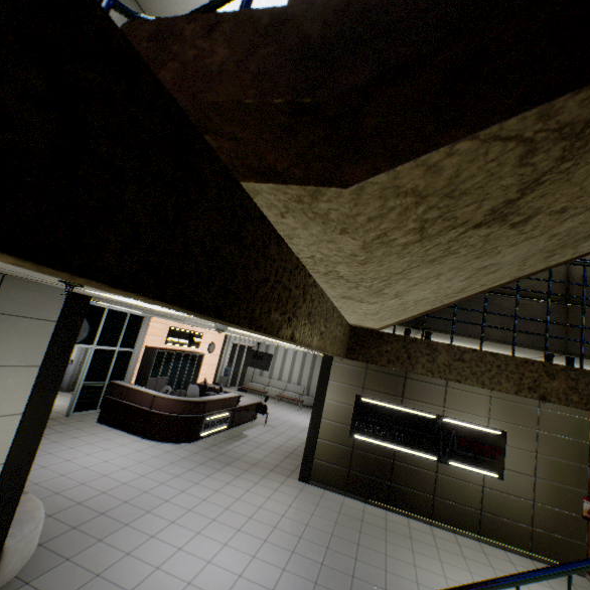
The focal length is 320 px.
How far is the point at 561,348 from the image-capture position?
9.04 ft

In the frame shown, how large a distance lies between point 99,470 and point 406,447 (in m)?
6.82

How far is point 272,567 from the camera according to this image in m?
4.98

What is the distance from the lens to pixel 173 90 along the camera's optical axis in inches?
19.9

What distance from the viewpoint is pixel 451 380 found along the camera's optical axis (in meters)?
2.62

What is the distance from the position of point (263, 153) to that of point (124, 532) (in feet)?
21.1

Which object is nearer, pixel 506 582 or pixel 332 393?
pixel 506 582

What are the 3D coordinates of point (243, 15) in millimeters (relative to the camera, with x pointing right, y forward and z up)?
(-82, 504, 447)

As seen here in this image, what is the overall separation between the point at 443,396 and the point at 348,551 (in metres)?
4.05

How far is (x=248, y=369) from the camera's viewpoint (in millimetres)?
21502

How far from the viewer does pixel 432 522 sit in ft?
24.6

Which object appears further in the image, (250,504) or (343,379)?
(343,379)

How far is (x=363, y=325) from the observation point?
2755mm

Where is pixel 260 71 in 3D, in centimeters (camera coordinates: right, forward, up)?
(-5, 47, 33)

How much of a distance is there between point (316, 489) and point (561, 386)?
7209 mm

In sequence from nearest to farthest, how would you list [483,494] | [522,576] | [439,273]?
[439,273], [522,576], [483,494]

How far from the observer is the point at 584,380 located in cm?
238

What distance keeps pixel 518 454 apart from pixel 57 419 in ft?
38.7

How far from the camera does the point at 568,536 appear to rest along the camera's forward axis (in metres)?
6.80

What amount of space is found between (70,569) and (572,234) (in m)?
6.19

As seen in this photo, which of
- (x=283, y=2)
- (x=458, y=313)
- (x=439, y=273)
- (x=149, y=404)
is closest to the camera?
(x=439, y=273)

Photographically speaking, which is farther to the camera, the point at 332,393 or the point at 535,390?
the point at 332,393

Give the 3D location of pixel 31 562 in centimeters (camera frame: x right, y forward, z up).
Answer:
(-324, 418, -329)
